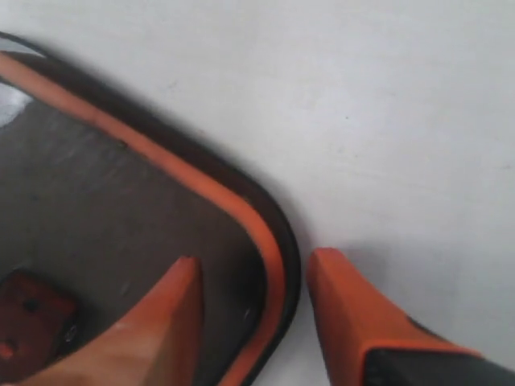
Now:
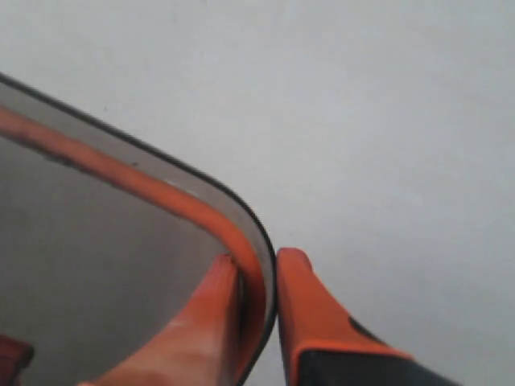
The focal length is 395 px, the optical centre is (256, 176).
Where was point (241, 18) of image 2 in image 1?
out of view
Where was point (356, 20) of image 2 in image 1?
out of view
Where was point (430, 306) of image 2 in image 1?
out of view
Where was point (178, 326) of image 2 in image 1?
on the gripper
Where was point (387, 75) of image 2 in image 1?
out of view
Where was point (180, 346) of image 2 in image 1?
on the gripper
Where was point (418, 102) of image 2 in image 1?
out of view
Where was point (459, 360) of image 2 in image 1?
out of view
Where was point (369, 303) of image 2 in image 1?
out of view
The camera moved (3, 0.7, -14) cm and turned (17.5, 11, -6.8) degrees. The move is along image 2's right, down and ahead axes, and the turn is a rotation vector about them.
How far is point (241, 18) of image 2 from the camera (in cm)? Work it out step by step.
Same point in image 1: out of view, so can't triangulate
Depth by eye ~ 28.5 cm
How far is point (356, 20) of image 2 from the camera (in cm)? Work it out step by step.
Same point in image 1: out of view, so can't triangulate
Depth by eye ~ 30.2 cm
